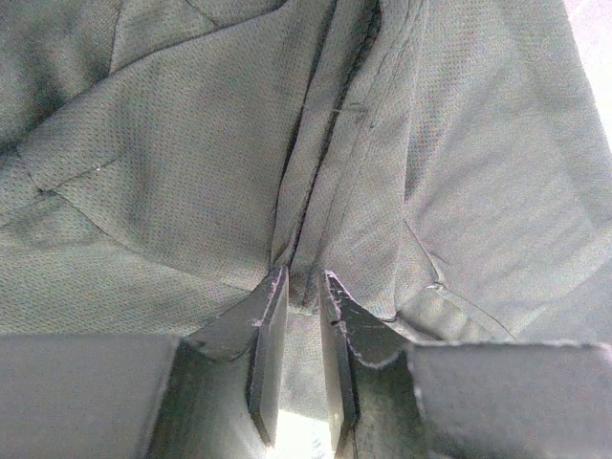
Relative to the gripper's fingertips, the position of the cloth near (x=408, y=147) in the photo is higher.
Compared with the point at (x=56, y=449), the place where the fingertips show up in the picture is higher.
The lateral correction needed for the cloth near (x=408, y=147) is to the right.
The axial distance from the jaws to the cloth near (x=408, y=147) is 4.8 cm.
